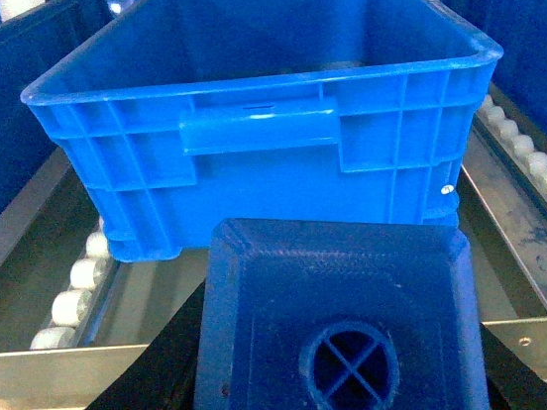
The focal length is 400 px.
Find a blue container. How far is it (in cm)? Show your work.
Position in the image: (199, 113)
Edges: (48, 132), (489, 79)
Apparent size = sqrt((489 - 48)^2 + (132 - 79)^2) = 444 px
True size: about 29.4 cm
Depth = focal length * true size / apparent size = 400 * 29.4 / 444 = 26.5 cm
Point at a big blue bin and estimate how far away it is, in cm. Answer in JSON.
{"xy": [543, 18], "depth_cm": 44.9}
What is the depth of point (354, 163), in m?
0.288
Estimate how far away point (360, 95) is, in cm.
25.3
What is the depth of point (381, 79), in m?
0.247
